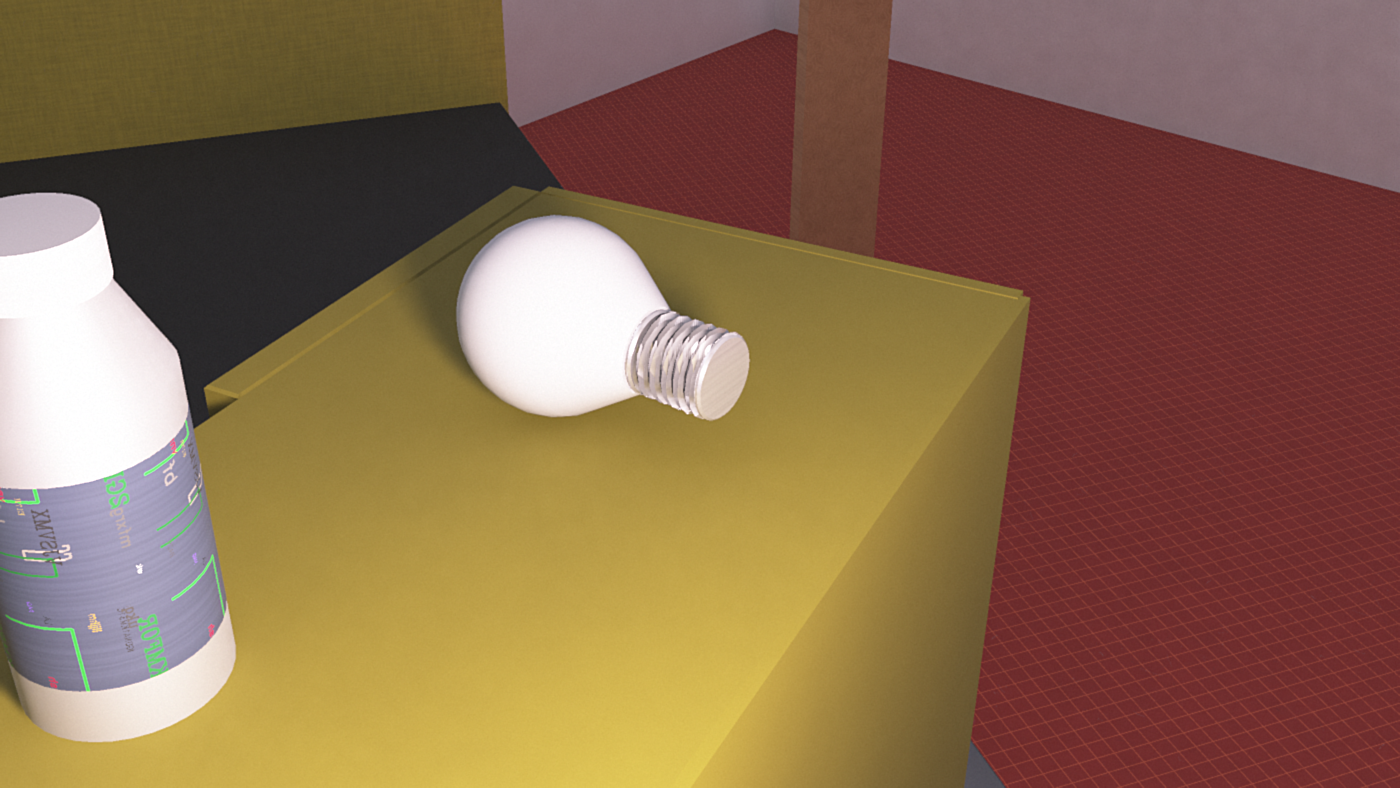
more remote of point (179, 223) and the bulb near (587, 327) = Point (179, 223)
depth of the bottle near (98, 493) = 12.2 inches
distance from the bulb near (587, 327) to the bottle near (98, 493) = 5.9 inches
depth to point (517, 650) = 14.4 inches
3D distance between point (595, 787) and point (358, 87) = 69.0 inches
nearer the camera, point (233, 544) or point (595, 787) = Point (595, 787)
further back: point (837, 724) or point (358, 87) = Point (358, 87)
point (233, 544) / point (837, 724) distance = 6.8 inches
